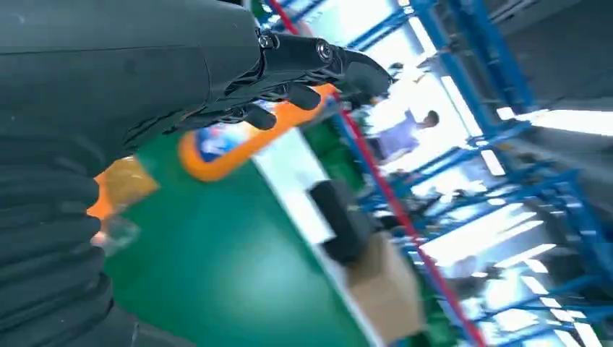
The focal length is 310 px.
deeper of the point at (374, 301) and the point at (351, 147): the point at (351, 147)
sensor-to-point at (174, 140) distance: 47 cm
